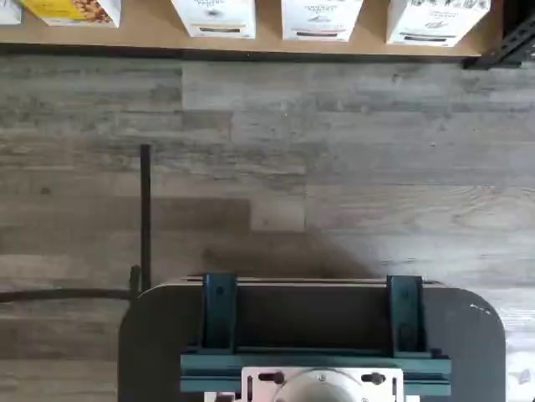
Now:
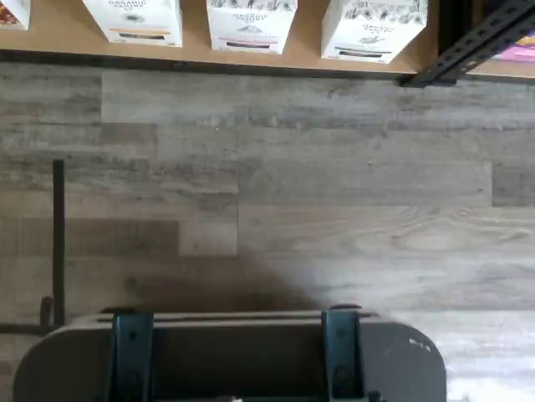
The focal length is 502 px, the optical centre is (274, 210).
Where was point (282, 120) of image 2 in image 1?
[347, 104]
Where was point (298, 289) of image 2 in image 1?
[361, 264]
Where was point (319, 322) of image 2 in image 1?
[384, 285]
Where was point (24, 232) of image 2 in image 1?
[116, 209]
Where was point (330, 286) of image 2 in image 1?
[393, 261]
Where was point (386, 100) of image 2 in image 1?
[450, 82]
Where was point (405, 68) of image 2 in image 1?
[469, 51]
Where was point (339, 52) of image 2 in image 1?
[404, 37]
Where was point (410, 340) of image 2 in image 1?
[471, 305]
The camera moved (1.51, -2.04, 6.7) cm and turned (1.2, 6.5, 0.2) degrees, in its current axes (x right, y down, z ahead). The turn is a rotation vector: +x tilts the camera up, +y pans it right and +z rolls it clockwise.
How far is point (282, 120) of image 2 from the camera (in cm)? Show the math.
Same point in image 1: (347, 104)
Lens distortion: small
Corrected for the turn = (347, 104) rotated by (-1.2, -6.5, -0.2) degrees = (289, 116)
Shift in x = 289 − 282 = 7 px, too small to triangulate
Depth by eye ≈ 94.1 cm
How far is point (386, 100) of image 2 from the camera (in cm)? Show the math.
Same point in image 1: (450, 82)
Lens distortion: small
Corrected for the turn = (450, 82) rotated by (-1.2, -6.5, -0.2) degrees = (387, 97)
Shift in y = 97 − 100 = -3 px, too small to triangulate
Depth by eye ≈ 96.1 cm
